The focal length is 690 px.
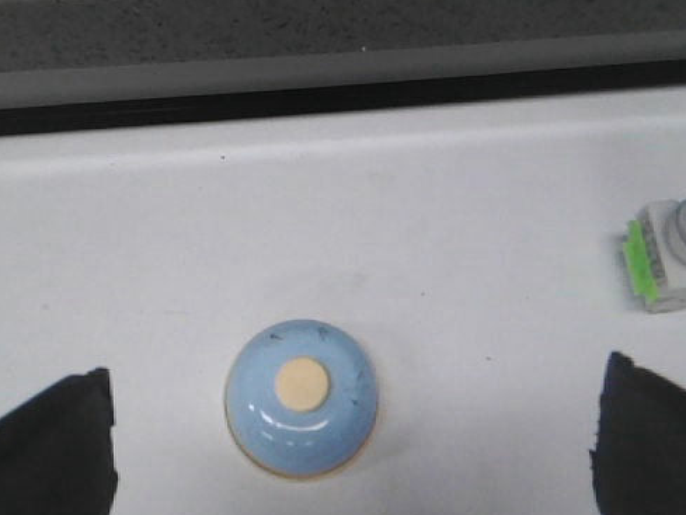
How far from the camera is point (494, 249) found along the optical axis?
12.34 inches

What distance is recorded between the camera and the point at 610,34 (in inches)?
11.16

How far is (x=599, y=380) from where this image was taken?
0.294m

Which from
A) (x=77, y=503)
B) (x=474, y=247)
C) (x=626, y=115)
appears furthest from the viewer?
(x=626, y=115)

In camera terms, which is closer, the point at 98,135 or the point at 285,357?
the point at 285,357

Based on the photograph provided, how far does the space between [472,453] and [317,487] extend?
6.4 centimetres

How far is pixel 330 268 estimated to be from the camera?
1.010ft

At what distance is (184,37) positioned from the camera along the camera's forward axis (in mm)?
259

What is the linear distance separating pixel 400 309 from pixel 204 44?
0.446ft

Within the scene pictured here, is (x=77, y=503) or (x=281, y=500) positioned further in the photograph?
(x=281, y=500)

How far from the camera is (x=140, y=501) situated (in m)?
0.272

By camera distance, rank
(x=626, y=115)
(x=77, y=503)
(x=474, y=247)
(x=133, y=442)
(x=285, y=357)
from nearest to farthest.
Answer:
1. (x=77, y=503)
2. (x=285, y=357)
3. (x=133, y=442)
4. (x=474, y=247)
5. (x=626, y=115)

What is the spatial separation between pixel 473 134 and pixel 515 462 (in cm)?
15.3

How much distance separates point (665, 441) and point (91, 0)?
0.227 m

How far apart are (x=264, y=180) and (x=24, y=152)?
0.110 meters

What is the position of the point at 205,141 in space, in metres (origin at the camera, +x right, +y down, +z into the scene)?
(-0.065, -0.055, 0.327)

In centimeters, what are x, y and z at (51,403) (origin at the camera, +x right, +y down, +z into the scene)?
(-3.7, 1.8, 8.8)

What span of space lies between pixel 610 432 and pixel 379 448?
0.639 feet

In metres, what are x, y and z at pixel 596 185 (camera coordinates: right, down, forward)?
(0.121, -0.034, 0.326)

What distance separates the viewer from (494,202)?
1.054ft

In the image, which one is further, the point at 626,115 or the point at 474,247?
the point at 626,115

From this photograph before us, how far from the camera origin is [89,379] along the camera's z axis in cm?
9.6

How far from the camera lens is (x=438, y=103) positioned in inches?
13.36
